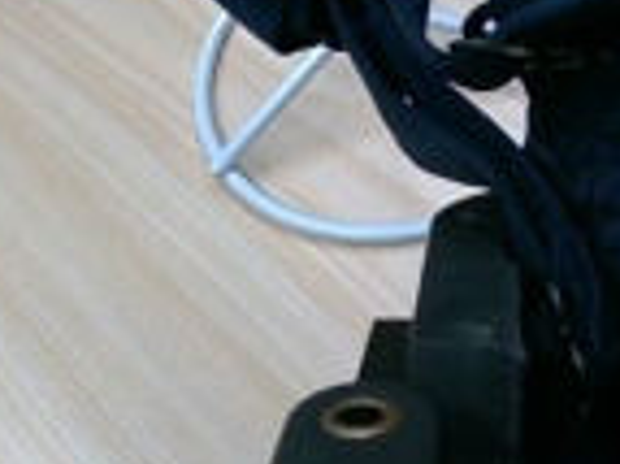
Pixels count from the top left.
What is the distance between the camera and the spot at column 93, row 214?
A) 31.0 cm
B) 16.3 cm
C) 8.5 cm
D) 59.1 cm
A)
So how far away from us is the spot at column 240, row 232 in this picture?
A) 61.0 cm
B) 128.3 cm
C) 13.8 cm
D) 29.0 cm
D)
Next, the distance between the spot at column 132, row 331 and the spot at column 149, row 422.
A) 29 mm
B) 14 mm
A)
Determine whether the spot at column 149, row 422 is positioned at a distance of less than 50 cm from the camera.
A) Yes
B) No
A)
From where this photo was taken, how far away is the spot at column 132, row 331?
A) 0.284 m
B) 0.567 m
A)
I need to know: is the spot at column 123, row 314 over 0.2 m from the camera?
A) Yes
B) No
A)
